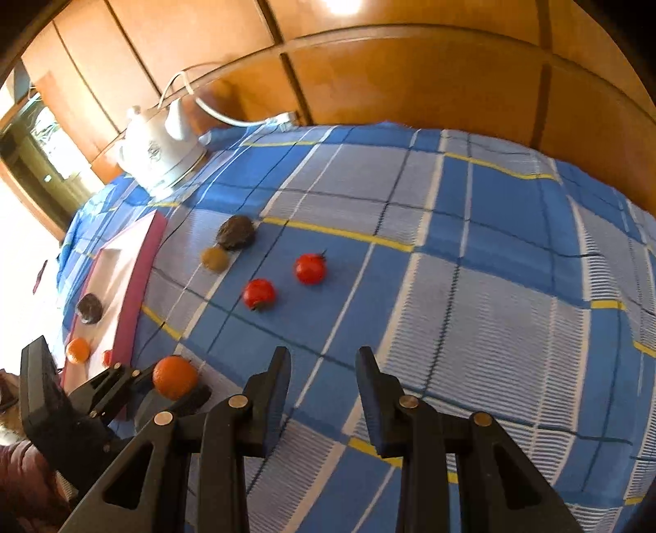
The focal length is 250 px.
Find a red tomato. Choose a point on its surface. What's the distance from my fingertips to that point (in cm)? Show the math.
Where the fingertips would meet: pixel (324, 355), depth ≈ 12.9 cm
Red tomato: pixel (258, 294), depth ≈ 19.6 cm
Forward = object depth - fingertip depth = 19.6 - 12.9 = 6.7 cm
Right of the fingertips ≈ -5.2 cm
Down from the fingertips ≈ -2.9 cm
Straight-line distance = sqrt(forward^2 + right^2 + down^2) = sqrt(6.7^2 + (-5.2)^2 + (-2.9)^2) = 9.0 cm
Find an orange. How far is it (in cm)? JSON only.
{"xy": [174, 374], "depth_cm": 16.5}
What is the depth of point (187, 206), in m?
0.329
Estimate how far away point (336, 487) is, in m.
0.125
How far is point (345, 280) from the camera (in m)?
0.205
